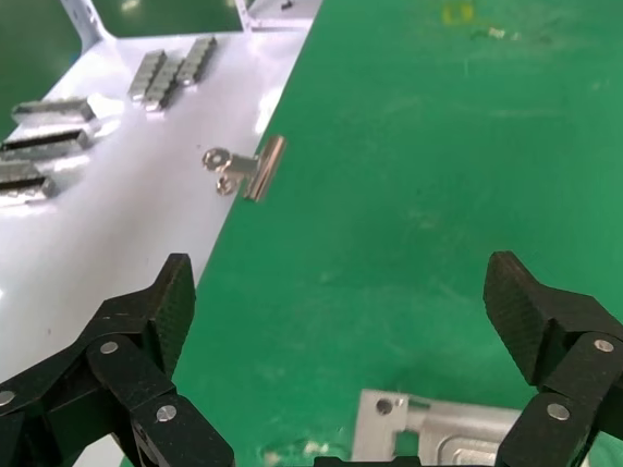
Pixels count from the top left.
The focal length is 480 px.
Estimate the camera's range to point (134, 371). Report lengths in cm. Roughly is fine. Don't use digits.
Ten centimetres.
From where this photo was taken, how far away is point (602, 458)? Report lengths in cm. Roughly is fine. Don't use digits.
Twenty-two centimetres.
what is distance of point (77, 97) to the camera
Report lengths in cm. Roughly is fine. Don't use digits.
Sixty-six centimetres.
